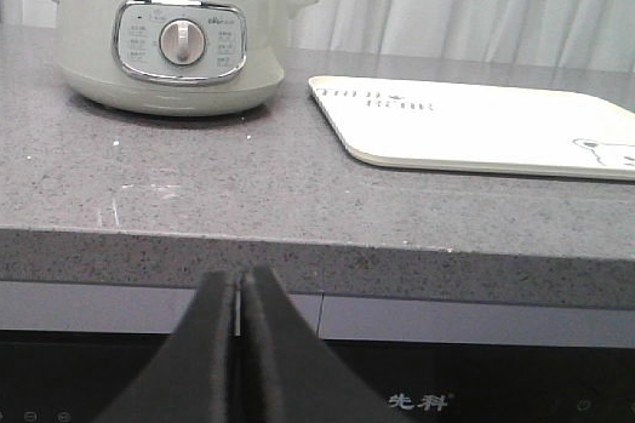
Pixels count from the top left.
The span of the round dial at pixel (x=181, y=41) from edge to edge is 1.5 inches.
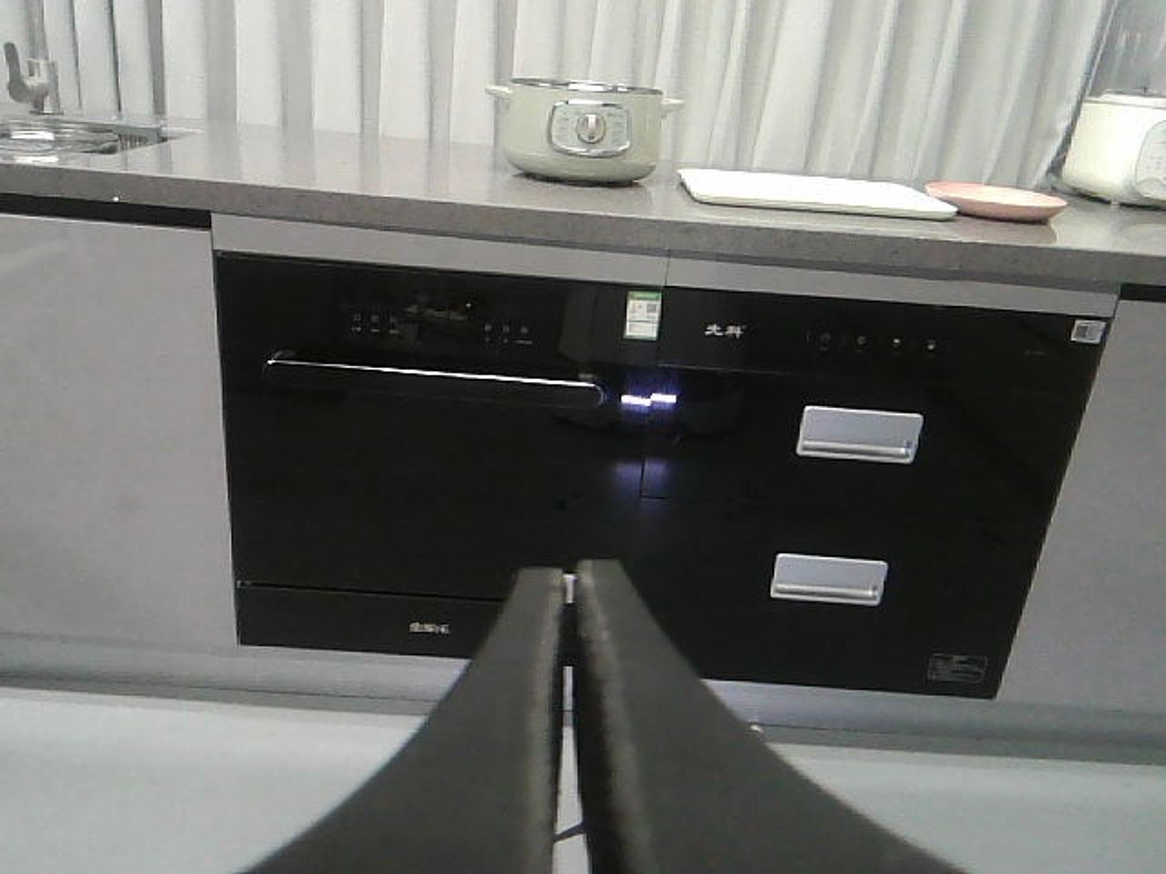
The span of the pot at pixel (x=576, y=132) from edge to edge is 5.2 inches.
